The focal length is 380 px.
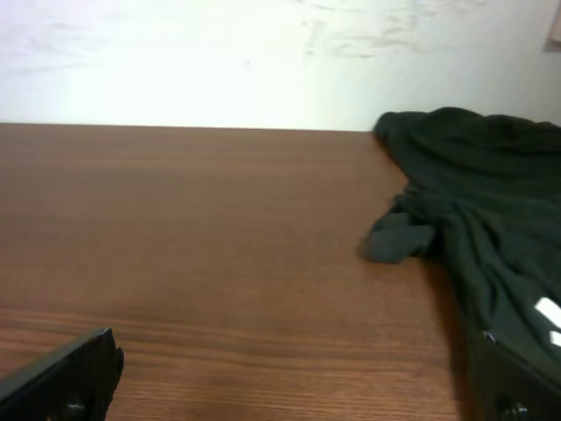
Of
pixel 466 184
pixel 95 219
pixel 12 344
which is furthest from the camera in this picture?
pixel 466 184

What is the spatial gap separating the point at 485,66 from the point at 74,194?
0.57 m

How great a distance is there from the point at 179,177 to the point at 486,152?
392 millimetres

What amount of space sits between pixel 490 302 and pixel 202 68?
1.589 ft

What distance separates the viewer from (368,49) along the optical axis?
1.747ft

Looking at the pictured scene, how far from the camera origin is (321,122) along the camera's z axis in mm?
596

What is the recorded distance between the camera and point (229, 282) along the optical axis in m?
0.32

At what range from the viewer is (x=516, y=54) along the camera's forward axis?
1.704 feet

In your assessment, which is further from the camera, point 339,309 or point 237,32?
point 237,32

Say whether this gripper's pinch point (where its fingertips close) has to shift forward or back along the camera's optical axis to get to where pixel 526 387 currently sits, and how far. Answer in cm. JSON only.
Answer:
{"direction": "back", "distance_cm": 2.3}

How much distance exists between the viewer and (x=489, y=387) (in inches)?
3.33

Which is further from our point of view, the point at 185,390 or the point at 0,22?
the point at 0,22

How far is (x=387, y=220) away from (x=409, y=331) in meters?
0.13

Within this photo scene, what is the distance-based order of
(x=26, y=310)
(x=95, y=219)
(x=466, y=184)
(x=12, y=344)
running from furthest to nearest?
1. (x=466, y=184)
2. (x=95, y=219)
3. (x=26, y=310)
4. (x=12, y=344)

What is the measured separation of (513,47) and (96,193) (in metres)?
0.58

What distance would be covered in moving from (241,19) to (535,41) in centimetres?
41.0

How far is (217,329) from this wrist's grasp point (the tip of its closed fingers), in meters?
0.20

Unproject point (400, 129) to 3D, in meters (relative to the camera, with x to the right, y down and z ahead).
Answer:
(0.168, -0.114, 0.526)

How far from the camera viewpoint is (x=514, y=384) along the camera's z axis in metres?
0.07

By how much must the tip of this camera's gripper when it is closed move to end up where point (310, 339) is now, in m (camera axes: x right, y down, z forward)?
(0.019, 0.059, 0.180)

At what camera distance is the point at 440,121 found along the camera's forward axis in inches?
20.33

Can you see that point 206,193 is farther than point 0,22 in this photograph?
No

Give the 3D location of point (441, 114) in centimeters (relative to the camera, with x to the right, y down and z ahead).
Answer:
(22.6, -13.5, 52.3)

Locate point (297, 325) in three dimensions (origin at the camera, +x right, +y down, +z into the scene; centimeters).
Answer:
(1.3, 8.7, 28.6)

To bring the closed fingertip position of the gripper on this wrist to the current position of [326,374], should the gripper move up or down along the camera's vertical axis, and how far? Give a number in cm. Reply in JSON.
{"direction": "down", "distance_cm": 7.5}

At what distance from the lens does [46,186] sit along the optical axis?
0.46m

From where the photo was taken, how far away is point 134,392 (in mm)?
244
